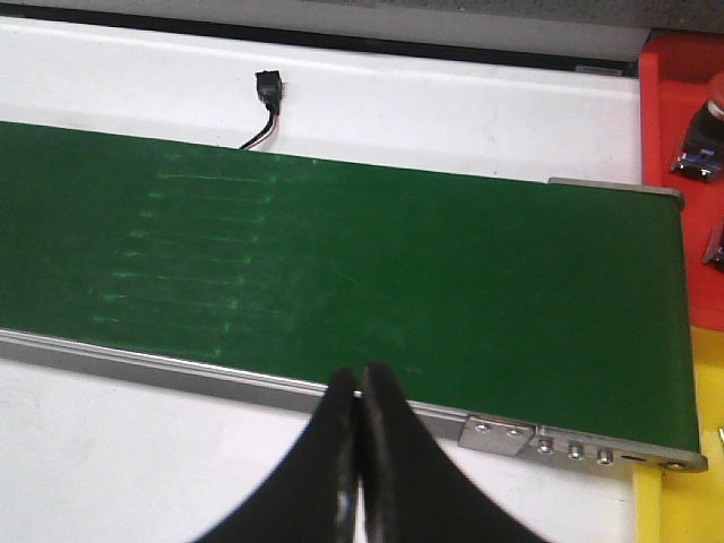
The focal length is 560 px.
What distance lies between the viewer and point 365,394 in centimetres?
9.8

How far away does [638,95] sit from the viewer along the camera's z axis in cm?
46.1

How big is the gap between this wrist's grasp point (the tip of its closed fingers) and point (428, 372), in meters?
0.182

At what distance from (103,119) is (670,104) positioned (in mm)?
477

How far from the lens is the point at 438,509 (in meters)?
0.066

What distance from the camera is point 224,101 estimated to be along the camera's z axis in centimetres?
49.4

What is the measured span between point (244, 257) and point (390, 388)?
246 mm

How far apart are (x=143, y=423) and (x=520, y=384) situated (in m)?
0.239

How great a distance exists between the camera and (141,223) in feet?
1.151

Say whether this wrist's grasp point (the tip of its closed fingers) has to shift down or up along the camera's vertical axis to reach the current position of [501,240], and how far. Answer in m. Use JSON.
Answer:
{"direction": "up", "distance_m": 0.043}

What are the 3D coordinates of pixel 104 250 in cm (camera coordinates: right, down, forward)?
(-15.6, -0.5, 34.4)

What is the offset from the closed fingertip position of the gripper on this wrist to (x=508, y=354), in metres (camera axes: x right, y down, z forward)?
(0.076, 0.019, 0.178)

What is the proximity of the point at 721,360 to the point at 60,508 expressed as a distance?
1.360 feet

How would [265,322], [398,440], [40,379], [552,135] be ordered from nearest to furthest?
[398,440] < [265,322] < [40,379] < [552,135]

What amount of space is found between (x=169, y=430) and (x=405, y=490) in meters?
0.325

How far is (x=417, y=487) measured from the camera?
0.235 ft

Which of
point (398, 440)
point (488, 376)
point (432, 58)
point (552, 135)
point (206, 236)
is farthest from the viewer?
point (432, 58)

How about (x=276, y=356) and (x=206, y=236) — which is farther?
(x=206, y=236)

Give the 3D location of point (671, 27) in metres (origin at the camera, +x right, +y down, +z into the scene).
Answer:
(0.233, -0.172, 0.419)

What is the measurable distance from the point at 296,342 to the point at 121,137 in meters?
0.198

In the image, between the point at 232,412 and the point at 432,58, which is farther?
the point at 432,58

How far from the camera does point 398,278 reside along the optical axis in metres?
0.320

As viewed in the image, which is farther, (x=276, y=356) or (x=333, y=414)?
(x=276, y=356)

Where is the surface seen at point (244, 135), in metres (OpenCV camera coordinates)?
(-0.096, -0.104, 0.473)

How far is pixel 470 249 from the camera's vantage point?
32.6 centimetres

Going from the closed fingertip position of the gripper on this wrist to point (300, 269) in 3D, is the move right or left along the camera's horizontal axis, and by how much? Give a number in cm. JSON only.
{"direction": "left", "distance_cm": 3.7}

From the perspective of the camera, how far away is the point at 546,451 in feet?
0.932
